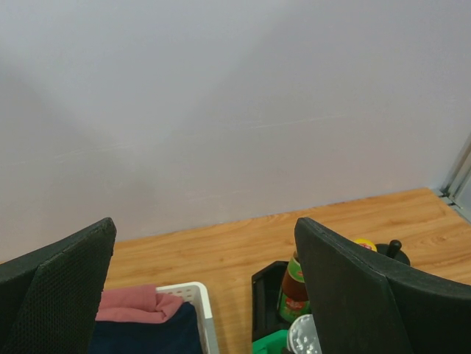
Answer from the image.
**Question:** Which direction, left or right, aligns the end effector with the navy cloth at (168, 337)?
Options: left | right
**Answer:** left

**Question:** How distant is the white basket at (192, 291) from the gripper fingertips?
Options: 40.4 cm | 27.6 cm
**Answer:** 40.4 cm

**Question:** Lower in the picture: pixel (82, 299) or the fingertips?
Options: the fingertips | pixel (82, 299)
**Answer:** pixel (82, 299)

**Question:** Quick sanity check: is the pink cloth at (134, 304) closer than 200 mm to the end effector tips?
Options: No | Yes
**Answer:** No

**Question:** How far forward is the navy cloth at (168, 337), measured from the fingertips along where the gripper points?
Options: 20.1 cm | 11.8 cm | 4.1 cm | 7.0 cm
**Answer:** 4.1 cm

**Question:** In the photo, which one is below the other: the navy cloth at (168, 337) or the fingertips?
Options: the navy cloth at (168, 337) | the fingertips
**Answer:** the navy cloth at (168, 337)

